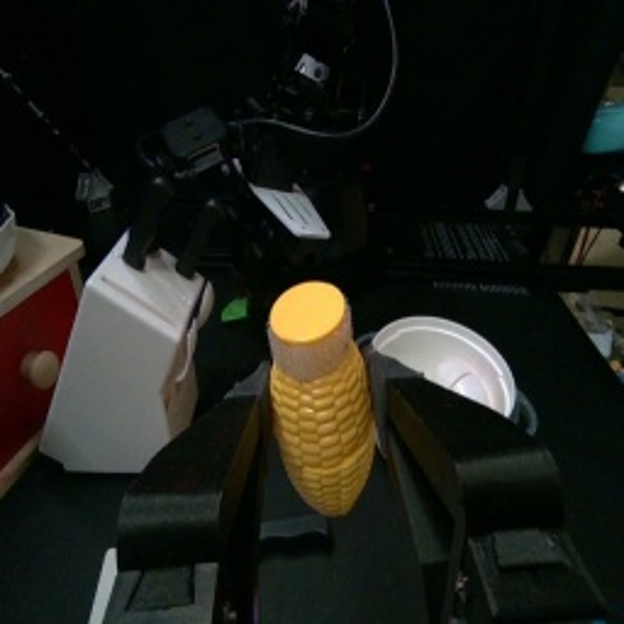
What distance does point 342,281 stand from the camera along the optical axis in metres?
0.473

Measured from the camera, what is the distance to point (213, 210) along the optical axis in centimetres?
27.4

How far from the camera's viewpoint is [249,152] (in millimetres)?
315

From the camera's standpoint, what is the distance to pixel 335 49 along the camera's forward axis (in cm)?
34.6

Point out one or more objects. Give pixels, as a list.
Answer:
- white knife block (130, 354)
- white bowl (464, 374)
- corn cob (318, 393)

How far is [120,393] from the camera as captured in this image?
0.869 feet

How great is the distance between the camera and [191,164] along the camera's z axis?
0.257 meters
